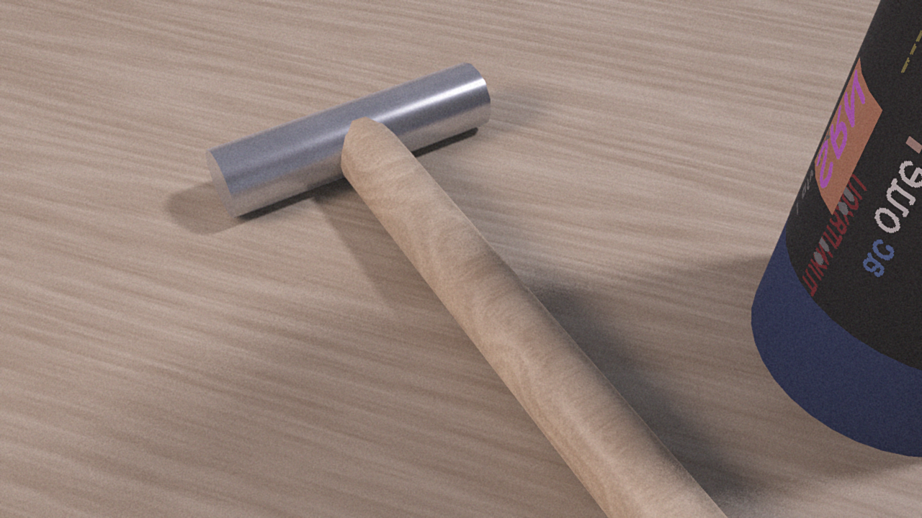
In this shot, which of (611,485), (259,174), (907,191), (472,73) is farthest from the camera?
(472,73)

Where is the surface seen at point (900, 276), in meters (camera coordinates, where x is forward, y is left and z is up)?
(0.224, -0.113, -0.005)

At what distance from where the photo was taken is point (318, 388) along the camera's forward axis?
27.6 cm

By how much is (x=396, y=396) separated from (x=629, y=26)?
0.237 meters

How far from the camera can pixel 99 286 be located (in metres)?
0.302

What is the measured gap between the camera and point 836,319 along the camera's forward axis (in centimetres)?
24.8

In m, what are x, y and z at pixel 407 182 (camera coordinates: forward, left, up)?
(0.305, 0.019, 0.027)

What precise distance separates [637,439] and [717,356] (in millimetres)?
65

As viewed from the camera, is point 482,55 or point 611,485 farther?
point 482,55

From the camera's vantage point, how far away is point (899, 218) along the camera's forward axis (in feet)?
0.709

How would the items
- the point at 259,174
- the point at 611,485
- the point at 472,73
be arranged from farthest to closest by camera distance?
the point at 472,73, the point at 259,174, the point at 611,485

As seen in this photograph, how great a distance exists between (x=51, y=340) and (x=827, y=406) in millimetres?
249

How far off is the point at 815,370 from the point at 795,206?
50mm

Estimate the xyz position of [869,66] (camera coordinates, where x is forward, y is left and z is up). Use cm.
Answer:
(21.8, -10.2, 4.8)

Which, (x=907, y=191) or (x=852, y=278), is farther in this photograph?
(x=852, y=278)

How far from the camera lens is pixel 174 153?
350 mm

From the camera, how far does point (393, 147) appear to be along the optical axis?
31.8 cm

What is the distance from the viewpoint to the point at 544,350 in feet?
0.844

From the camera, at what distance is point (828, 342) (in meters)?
0.254

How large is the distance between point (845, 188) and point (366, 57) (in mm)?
233

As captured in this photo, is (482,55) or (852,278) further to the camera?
(482,55)

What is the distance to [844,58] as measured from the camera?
1.339 ft
